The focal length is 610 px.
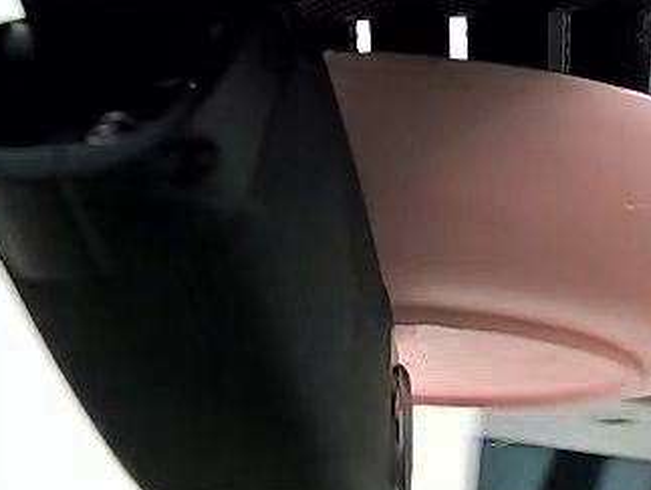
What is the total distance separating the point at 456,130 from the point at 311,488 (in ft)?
0.153

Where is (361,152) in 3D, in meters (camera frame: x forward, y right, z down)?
(0.079, 0.005, -0.012)

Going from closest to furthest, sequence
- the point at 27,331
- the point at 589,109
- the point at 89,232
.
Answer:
1. the point at 89,232
2. the point at 589,109
3. the point at 27,331

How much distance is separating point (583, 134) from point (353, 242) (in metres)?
0.034

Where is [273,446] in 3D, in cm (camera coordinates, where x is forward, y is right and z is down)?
(6.8, -0.5, 2.1)

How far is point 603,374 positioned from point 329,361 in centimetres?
7.4

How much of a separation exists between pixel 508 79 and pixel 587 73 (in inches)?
1.05

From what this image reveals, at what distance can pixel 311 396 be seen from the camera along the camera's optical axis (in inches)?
2.57

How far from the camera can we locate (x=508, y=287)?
0.273ft

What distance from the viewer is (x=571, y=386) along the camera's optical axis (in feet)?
0.455

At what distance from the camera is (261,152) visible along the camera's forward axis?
0.053 metres

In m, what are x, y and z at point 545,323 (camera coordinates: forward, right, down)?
(0.088, 0.033, 0.012)

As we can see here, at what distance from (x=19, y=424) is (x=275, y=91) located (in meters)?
0.739

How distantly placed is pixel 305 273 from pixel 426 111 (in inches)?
1.17

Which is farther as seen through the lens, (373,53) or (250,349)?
(373,53)

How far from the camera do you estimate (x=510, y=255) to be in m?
0.081

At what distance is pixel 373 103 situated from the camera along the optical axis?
78 mm

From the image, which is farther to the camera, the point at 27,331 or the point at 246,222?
the point at 27,331

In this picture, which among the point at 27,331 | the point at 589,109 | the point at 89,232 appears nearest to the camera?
the point at 89,232

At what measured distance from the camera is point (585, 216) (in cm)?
7.9

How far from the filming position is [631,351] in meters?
0.096

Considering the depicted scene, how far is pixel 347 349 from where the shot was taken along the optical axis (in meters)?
0.070

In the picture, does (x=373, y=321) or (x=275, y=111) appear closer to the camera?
(x=275, y=111)
